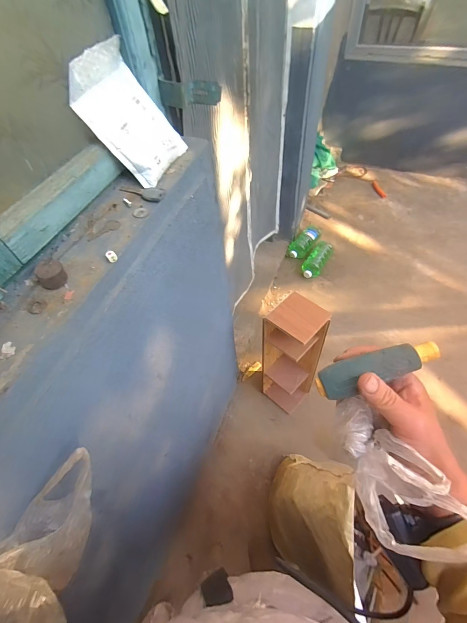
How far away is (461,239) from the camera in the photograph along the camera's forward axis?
195.4cm

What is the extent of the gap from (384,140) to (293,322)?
2.140 m

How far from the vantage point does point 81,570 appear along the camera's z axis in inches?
23.41

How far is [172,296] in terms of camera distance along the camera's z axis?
0.614 meters

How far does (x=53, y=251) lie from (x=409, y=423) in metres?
0.469

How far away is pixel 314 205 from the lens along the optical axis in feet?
7.223

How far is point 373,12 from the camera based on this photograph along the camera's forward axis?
6.255ft

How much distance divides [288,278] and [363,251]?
20.15 inches

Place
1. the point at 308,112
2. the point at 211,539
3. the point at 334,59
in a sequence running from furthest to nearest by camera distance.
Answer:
the point at 334,59, the point at 308,112, the point at 211,539

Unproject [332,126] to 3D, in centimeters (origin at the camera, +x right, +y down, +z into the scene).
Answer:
(73.5, -137.7, 235.4)

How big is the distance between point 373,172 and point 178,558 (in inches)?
103.71

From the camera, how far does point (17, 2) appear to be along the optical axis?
13.92 inches

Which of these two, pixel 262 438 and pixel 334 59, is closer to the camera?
pixel 262 438

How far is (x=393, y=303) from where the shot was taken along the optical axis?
1657mm

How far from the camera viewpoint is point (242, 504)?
45.90 inches

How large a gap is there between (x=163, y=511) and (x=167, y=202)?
86.6cm

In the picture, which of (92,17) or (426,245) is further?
(426,245)

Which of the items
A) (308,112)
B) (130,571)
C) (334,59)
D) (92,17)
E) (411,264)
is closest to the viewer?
(92,17)

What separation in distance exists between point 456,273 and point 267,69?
4.756 feet

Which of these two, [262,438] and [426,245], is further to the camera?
[426,245]

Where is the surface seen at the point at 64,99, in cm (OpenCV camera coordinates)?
(-22.9, -28.8, 42.9)

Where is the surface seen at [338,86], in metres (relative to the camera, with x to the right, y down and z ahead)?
(0.721, -1.546, 2.176)

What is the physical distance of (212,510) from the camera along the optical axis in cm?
114.5
